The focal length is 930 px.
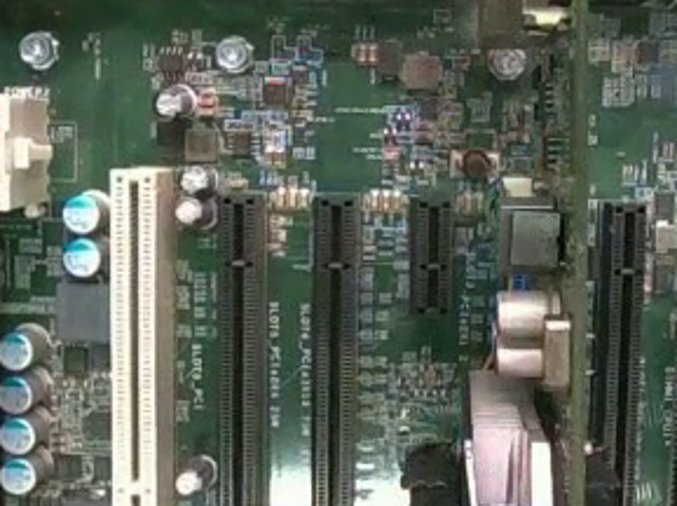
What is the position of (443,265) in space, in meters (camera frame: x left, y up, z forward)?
(-0.023, -0.003, 0.194)

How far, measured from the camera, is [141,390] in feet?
0.648

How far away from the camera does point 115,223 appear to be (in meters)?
0.194

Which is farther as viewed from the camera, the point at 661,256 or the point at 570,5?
the point at 661,256

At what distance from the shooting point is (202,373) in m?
0.209

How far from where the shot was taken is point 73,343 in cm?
21.2

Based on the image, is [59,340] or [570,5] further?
[59,340]

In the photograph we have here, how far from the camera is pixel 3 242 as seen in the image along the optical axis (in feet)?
0.691

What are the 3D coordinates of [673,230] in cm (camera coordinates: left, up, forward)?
(-7.3, 0.5, 19.5)

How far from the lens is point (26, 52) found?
20.4 centimetres

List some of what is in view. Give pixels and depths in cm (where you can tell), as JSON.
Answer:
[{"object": "gpu", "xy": [575, 226]}, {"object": "motherboard", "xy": [343, 106], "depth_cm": 20.0}]

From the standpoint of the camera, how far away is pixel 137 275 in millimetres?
199

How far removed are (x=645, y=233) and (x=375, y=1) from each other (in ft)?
0.251

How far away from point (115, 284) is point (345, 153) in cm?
5.5

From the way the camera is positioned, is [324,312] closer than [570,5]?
No

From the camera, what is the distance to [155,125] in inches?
8.06

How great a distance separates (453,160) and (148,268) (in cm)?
6.8

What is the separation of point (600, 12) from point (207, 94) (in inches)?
3.42
